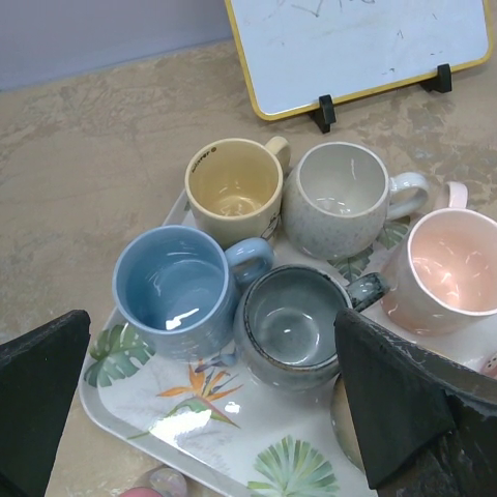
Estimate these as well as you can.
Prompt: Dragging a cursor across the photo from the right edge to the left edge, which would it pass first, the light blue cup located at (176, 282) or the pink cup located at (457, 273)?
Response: the pink cup

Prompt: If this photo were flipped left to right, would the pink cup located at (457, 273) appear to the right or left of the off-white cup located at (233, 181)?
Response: left

